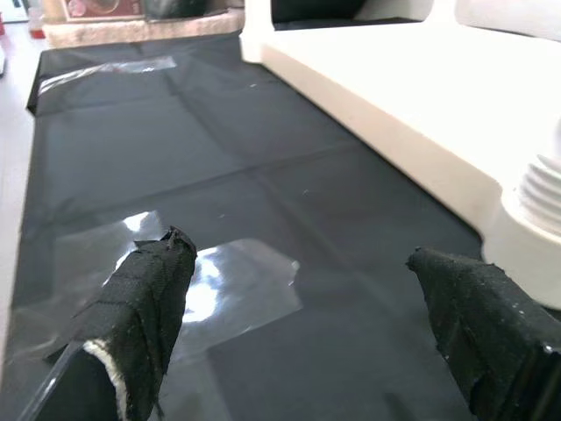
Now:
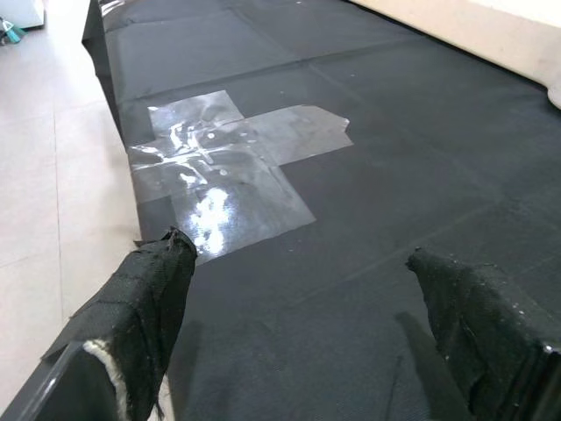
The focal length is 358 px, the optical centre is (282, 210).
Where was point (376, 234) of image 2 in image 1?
out of view
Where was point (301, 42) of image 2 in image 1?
[252, 142]
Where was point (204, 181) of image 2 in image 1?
hidden
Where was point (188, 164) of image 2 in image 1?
hidden
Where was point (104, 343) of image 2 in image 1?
on the gripper
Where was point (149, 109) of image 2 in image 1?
[58, 240]
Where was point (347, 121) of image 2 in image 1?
[297, 266]
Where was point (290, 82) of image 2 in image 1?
[235, 202]
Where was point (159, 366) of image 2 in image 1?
on the gripper
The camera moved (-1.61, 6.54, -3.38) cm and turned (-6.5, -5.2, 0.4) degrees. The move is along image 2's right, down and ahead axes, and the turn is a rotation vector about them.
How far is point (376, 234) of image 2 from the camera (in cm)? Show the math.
Same point in image 1: out of view, so can't triangulate
Depth ≈ 16.1 cm
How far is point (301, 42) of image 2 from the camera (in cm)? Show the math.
Same point in image 1: (252, 142)
Lens distortion: small
With the camera's turn undone = (252, 142) rotated by (6.5, 5.2, -0.4) degrees = (284, 99)
Parallax in y = 99 − 42 = 57 px
Pixels from centre = 99 − 210 = -111 px
Depth = (focal length × move down − pixels from centre × move ahead) / parallax = (358 × 6.54 − (-111) × (-3.38)) / 57 = (2341.32 − 375.18) / 57 = 1966.14 / 57 = 34.5 cm
